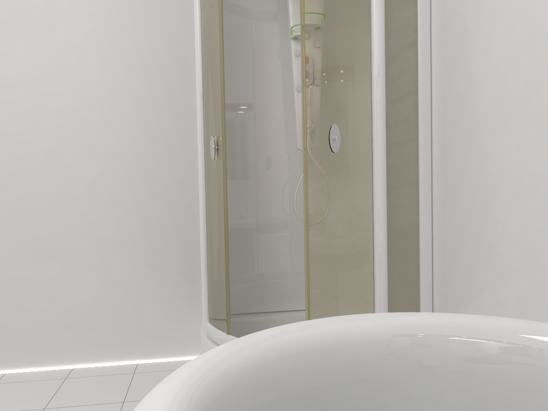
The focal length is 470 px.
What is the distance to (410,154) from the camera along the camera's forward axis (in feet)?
6.04

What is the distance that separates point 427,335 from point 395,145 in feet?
3.16

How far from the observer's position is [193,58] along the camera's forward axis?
2.57 m

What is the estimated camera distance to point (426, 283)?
1877 millimetres

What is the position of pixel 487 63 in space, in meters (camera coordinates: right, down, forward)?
(0.67, -0.45, 1.50)

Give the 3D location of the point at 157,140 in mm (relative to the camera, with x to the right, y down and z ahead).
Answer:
(-630, -351, 2558)

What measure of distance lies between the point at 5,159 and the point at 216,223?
1.22 meters

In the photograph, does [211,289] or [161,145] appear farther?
[161,145]

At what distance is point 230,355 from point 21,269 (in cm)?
206

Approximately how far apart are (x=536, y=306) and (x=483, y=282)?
0.25 meters

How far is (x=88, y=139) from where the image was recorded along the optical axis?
2.51m

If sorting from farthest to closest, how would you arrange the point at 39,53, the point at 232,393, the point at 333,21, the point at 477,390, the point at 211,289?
the point at 39,53
the point at 211,289
the point at 333,21
the point at 477,390
the point at 232,393

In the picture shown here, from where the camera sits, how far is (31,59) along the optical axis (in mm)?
2449

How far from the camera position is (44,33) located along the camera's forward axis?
2454 mm

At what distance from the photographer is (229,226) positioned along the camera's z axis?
2611 millimetres

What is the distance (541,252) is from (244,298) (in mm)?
1668

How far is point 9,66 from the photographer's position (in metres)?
2.43

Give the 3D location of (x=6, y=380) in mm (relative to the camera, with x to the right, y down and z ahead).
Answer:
(-1347, 878, 2386)

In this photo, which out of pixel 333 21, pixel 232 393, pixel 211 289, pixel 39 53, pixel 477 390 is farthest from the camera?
pixel 39 53

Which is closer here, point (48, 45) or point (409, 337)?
point (409, 337)

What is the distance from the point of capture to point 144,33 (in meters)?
2.53

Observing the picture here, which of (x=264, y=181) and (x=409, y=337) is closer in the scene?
(x=409, y=337)

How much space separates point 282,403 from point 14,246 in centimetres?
209
